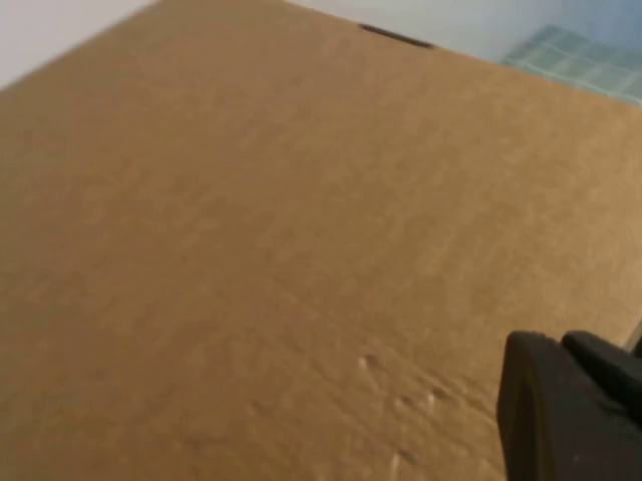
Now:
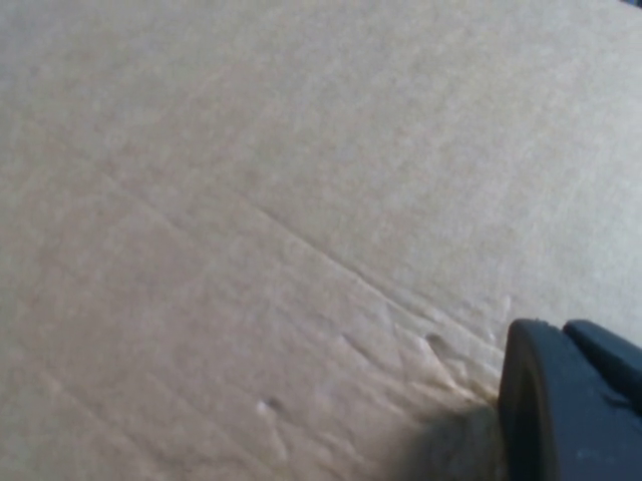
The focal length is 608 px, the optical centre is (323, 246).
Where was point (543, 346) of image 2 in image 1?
on the gripper
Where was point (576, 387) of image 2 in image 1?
on the gripper
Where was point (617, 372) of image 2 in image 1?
on the gripper
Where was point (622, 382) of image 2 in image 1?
on the gripper
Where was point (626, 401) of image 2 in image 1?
on the gripper
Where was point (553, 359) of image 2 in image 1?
on the gripper
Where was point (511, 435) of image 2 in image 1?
on the gripper
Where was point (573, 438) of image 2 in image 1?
on the gripper
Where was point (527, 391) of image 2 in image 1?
on the gripper
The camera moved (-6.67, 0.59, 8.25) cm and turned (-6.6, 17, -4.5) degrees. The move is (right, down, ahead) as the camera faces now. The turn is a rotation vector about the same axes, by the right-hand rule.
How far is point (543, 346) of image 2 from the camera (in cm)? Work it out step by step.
Same point in image 1: it moves with the camera, so can't triangulate
Depth by eye: about 10.6 cm
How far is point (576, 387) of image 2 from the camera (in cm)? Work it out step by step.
Same point in image 1: it moves with the camera, so can't triangulate
Depth by eye: about 9.3 cm
